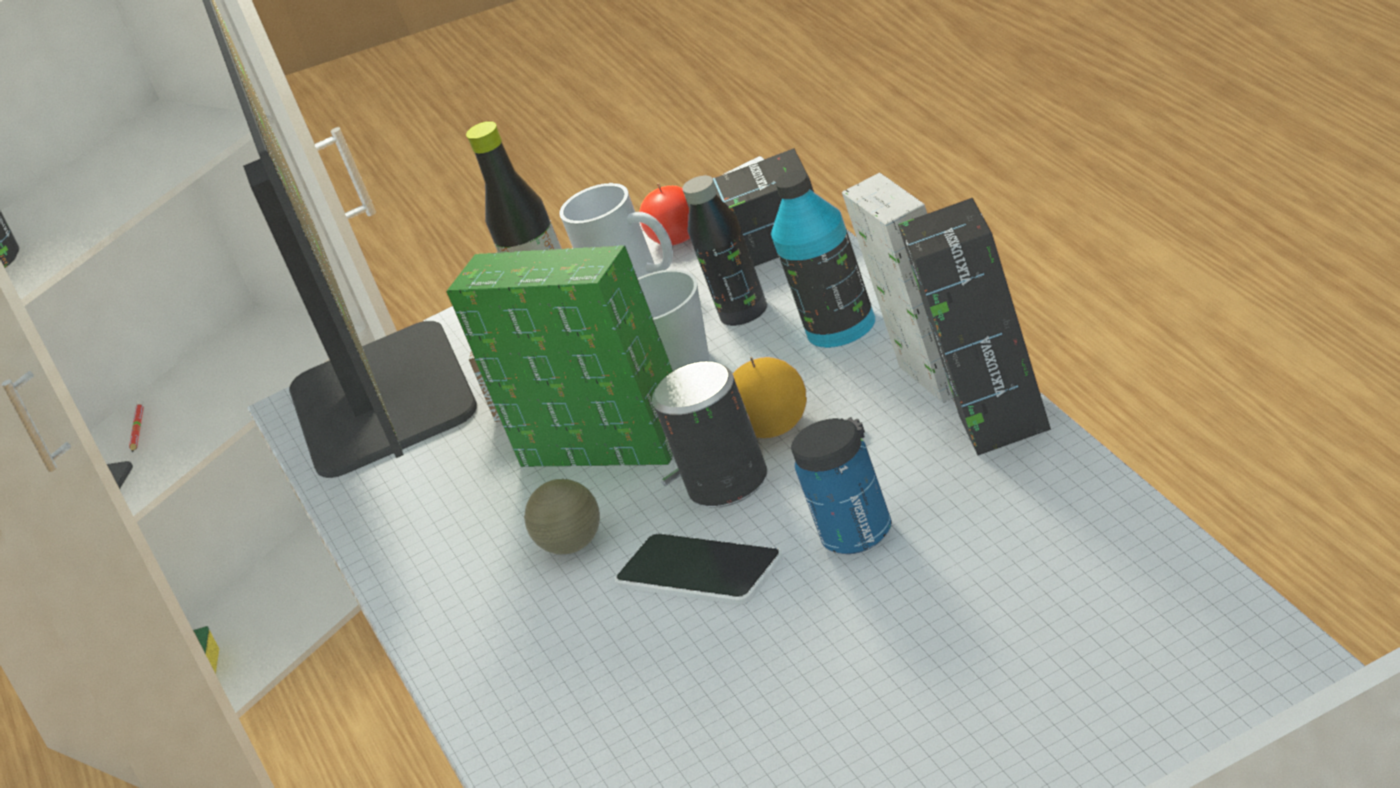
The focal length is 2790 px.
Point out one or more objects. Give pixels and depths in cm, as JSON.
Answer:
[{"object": "jar", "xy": [840, 486], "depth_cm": 228.9}, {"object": "bottle", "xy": [820, 265], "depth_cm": 256.6}]

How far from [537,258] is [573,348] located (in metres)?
0.089

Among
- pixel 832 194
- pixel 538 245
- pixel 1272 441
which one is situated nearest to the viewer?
pixel 538 245

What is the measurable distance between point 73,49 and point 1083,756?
1.927 m

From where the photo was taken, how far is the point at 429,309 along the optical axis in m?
4.301

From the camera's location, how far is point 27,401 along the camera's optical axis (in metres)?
2.996

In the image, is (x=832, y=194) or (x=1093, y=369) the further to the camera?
(x=832, y=194)

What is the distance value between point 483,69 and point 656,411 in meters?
2.664

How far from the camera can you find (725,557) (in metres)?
2.372

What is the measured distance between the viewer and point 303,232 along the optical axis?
7.901ft

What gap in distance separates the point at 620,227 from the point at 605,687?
0.625 metres

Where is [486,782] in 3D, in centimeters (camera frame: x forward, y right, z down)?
(223.2, -17.0, 31.0)

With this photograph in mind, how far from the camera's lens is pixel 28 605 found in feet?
11.025

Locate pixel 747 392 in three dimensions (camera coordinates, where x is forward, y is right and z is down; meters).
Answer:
(2.480, 0.042, -0.001)

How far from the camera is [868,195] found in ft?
7.976

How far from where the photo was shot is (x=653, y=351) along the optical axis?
99.00 inches

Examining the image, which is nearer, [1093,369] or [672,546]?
[672,546]

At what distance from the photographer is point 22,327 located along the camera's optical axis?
2.900 meters
